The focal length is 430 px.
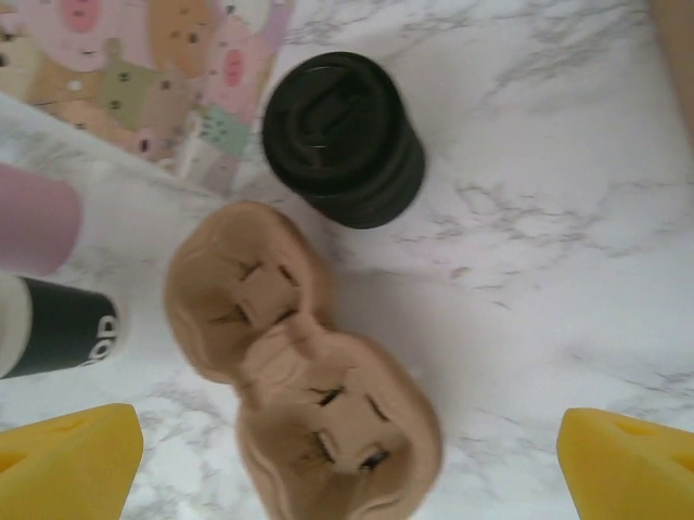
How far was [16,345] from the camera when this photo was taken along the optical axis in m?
0.296

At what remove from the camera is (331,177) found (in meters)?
0.241

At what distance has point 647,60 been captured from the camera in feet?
0.853

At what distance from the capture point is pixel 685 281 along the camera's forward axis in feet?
0.772

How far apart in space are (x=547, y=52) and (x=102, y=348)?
0.417m

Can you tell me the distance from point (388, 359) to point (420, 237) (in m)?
0.100

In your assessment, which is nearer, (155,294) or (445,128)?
(445,128)

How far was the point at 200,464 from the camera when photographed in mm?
339

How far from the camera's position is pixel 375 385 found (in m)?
0.224

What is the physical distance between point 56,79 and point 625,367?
351 millimetres

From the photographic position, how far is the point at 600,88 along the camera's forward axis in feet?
0.879

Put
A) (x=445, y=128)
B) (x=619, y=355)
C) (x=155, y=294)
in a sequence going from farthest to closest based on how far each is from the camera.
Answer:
(x=155, y=294) > (x=445, y=128) > (x=619, y=355)

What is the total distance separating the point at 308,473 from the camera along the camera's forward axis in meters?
0.255

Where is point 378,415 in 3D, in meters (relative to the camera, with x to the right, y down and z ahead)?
(0.020, 0.093, 0.261)

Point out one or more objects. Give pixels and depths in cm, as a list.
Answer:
- short black cylinder (341, 135): 23.7 cm
- brown pulp cup carrier (293, 359): 24.5 cm

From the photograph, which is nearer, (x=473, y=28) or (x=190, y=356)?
(x=190, y=356)

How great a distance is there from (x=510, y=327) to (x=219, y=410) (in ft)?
0.754

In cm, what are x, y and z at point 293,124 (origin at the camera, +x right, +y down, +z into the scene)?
(-3.1, -8.0, 24.4)
